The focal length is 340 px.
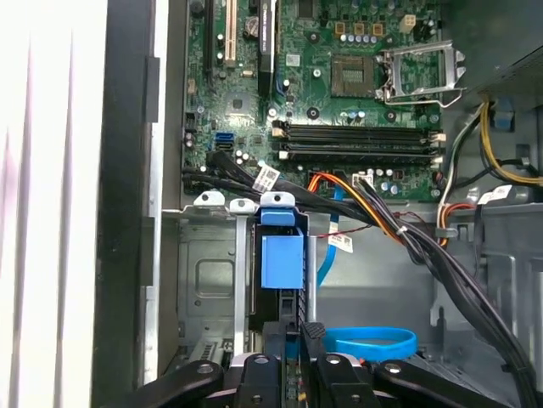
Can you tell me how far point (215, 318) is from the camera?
0.315 metres

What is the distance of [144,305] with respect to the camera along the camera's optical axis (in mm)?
153

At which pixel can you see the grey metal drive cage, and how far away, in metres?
(208, 280), 0.318 metres

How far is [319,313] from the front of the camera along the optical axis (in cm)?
32.6

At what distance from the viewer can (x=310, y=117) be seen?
0.316 meters

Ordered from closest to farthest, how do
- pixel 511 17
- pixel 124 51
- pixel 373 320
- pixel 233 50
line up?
pixel 124 51, pixel 511 17, pixel 233 50, pixel 373 320

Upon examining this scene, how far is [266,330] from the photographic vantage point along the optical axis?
0.153 metres

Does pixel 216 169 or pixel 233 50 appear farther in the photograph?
pixel 233 50

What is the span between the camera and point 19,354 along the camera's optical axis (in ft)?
1.011

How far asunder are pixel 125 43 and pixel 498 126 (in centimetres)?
34.9

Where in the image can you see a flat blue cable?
[370, 342]

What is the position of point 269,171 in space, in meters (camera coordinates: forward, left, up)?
(0.239, 0.001, 0.027)

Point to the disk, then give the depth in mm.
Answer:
(280, 255), 168 mm

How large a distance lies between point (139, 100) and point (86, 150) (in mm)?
208

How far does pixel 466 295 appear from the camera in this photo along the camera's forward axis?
21.3 cm

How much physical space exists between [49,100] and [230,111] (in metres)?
0.179

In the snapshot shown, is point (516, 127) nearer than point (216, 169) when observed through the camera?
No

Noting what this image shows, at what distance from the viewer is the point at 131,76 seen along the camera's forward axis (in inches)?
6.01

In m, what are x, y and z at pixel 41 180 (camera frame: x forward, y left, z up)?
(0.319, 0.220, 0.027)

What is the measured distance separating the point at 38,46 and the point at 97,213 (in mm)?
285
